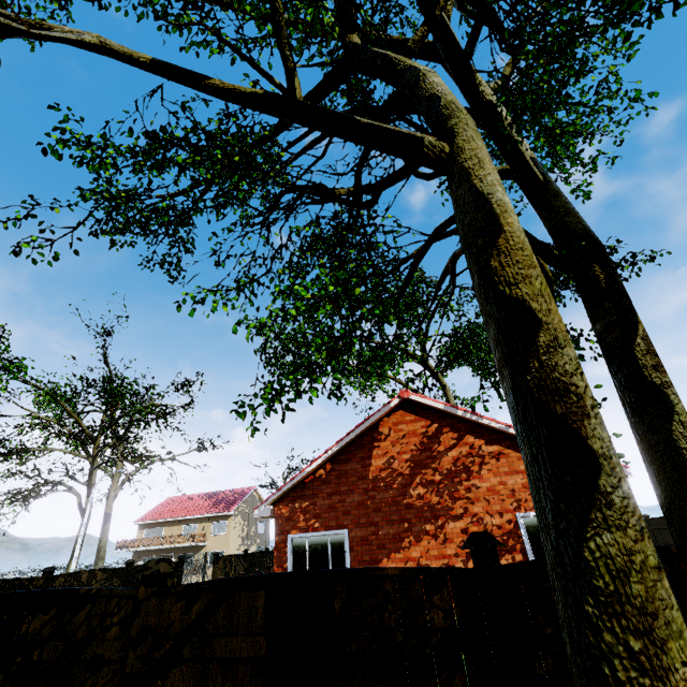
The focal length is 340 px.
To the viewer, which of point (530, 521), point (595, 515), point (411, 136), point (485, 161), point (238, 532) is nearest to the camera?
point (595, 515)

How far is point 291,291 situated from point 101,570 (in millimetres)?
12016

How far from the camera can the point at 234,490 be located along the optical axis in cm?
4650

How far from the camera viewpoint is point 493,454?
1070 centimetres

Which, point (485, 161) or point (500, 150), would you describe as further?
point (500, 150)

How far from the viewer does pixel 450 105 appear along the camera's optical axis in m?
3.27

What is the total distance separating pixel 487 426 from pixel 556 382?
10410mm

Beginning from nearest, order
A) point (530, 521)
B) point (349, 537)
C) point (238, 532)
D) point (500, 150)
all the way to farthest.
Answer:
point (500, 150) → point (530, 521) → point (349, 537) → point (238, 532)

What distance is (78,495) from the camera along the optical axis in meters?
31.3

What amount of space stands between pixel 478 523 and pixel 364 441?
416cm

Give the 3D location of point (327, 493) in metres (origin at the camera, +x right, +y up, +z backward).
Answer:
(-0.52, -5.01, -11.48)

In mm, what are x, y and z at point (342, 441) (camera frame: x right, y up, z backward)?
(-19, -3389, -11852)

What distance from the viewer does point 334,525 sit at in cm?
1098

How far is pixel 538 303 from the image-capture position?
1.86m

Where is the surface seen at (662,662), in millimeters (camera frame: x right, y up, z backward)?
(1061, -1061, -1142)

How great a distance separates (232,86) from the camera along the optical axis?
3.74 meters

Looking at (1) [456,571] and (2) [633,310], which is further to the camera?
(2) [633,310]

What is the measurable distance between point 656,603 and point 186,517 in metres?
48.9

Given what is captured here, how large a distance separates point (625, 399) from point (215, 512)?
4406 centimetres

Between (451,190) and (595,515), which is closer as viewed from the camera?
(595,515)

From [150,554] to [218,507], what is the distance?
9.38m

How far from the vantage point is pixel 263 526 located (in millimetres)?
46938

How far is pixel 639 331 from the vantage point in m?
6.19
